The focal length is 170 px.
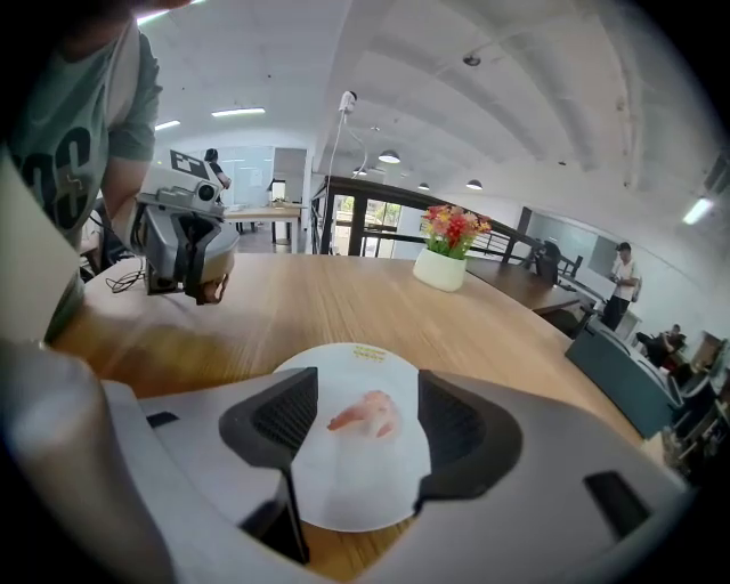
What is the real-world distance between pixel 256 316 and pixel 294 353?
0.278 feet

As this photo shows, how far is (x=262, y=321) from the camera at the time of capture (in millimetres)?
196

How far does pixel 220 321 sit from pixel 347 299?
186 mm

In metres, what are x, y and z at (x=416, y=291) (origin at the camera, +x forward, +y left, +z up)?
(0.354, -0.105, -0.009)

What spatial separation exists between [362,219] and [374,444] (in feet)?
2.68

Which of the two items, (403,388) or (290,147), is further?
(290,147)

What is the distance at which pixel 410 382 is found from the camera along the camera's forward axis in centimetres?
14.7

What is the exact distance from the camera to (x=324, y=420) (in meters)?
0.11

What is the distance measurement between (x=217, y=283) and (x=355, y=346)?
0.17 meters

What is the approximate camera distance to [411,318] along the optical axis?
258 mm

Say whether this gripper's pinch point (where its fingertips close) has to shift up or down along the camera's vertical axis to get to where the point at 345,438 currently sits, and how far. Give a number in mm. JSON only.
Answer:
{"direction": "down", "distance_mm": 57}

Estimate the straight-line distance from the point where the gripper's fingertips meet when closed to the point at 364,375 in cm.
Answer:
5.5

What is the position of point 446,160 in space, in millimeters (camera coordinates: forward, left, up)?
(4927, -2800, 4475)

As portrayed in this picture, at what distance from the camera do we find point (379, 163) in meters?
5.59

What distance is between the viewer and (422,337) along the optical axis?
222 millimetres

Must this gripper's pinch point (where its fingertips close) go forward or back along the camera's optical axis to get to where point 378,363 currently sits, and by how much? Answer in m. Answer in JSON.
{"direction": "forward", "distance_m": 0.058}

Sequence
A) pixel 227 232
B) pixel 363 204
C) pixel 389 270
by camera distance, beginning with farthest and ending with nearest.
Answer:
pixel 363 204, pixel 389 270, pixel 227 232

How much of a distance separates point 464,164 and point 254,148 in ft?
22.02

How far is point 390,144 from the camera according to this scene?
176.47 inches

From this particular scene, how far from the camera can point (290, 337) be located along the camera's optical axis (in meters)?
0.18

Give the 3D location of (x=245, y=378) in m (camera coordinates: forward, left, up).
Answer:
(0.125, 0.108, -0.081)

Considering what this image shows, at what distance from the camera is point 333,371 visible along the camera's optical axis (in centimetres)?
15.0

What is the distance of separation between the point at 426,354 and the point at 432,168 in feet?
25.24

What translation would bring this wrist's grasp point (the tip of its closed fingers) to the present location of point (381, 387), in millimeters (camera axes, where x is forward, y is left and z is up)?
(37, -20, -38)

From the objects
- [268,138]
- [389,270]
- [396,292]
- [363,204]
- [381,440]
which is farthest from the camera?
[268,138]

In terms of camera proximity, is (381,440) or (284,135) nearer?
(381,440)

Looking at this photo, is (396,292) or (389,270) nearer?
(396,292)
